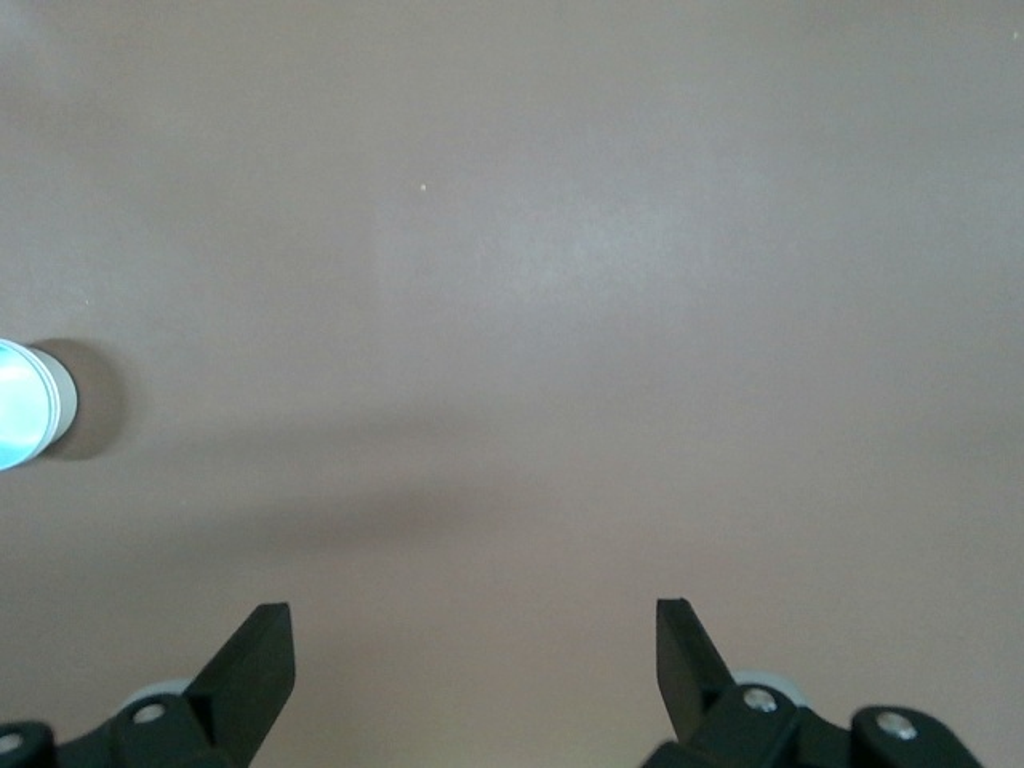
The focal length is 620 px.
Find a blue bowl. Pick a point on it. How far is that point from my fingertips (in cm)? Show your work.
Where the fingertips would meet: pixel (475, 612), depth ≈ 16.4 cm
Blue bowl: pixel (18, 408), depth ≈ 55.6 cm
Forward = object depth - fingertip depth = 55.6 - 16.4 = 39.2 cm
Right of the fingertips ≈ -44.0 cm
Down from the fingertips ≈ -4.0 cm
Total distance = √(forward² + right² + down²) = √(39.2² + (-44.0)² + (-4.0)²) = 59.1 cm
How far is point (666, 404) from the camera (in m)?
0.64
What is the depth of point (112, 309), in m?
0.60
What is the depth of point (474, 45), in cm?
58.9
